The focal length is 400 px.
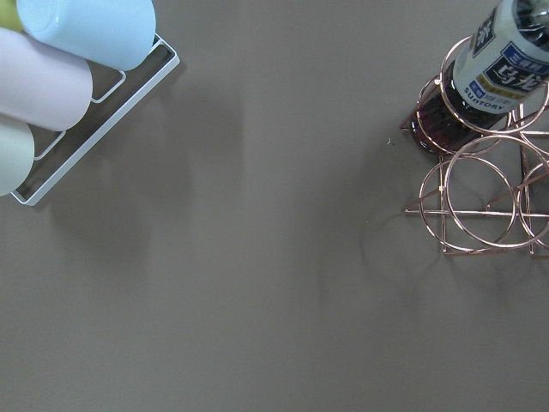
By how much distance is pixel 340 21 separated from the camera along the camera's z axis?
0.451 metres

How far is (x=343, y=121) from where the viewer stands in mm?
432

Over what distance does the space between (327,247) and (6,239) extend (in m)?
0.338

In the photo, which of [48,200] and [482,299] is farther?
[48,200]

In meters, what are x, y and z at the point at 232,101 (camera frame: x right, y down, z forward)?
(-0.047, -0.117, 0.439)

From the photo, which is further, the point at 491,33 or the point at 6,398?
the point at 6,398

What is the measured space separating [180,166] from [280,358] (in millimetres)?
223

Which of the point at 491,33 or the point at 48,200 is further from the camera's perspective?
the point at 48,200

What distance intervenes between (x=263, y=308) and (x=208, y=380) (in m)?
0.088

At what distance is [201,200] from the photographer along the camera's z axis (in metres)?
0.422

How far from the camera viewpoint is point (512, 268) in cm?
40.5

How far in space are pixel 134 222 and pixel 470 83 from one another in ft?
1.107

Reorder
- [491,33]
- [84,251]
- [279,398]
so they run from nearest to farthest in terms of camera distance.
[491,33] < [279,398] < [84,251]

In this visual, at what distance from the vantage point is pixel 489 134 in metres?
0.308

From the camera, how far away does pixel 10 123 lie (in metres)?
0.326

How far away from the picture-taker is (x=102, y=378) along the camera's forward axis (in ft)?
1.299

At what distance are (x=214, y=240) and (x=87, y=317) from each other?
150mm

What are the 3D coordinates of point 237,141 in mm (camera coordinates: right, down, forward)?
(-41, -73, 432)

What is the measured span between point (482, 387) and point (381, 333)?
0.109m

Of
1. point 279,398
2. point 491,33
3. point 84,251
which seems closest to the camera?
point 491,33

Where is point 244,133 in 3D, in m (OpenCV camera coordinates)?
(-0.032, -0.081, 0.433)

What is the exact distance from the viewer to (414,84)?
0.437 metres

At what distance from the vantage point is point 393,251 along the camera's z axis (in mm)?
410
